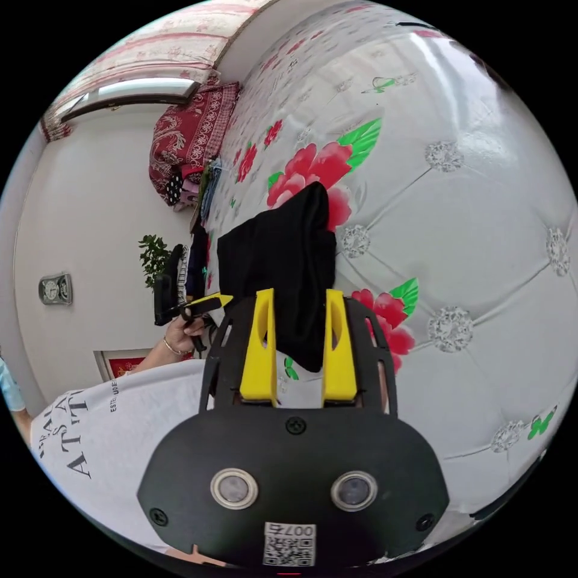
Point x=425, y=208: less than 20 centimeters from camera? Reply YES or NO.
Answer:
YES.
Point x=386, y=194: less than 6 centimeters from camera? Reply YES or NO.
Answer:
NO.
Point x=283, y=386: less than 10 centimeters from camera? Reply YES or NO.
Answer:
NO.
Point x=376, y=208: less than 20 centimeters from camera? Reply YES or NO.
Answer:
YES.
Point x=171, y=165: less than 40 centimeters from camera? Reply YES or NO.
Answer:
NO.
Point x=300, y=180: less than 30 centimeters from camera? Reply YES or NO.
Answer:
YES.
